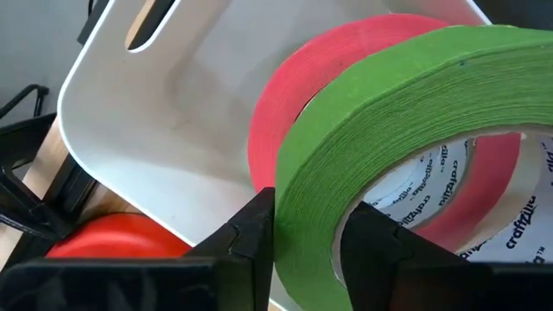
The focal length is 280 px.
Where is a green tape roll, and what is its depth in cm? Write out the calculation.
Position in the image: (390, 112)
Edges: (275, 252), (528, 29)
Span in pixels = √((528 - 275)² + (252 - 29)²) = 337 px
Real span ≈ 8.3 cm
Distance = focal length · real span / span in pixels = 280 · 8.3 / 337 = 6.9 cm
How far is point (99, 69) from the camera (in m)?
0.101
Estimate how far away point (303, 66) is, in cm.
11.2
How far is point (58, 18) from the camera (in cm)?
98.7
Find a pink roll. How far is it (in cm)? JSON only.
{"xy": [285, 112], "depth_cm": 11.9}
